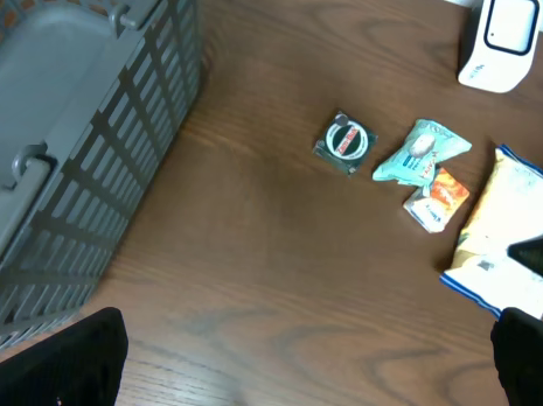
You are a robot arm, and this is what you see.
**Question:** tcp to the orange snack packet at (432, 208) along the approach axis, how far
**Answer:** Roughly 35 cm.

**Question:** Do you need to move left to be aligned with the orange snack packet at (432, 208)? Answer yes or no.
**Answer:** no

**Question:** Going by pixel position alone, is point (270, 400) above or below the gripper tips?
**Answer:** Below.

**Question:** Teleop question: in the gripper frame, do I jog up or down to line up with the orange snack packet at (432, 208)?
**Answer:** Down.

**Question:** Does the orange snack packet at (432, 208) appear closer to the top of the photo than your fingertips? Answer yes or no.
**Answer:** Yes.

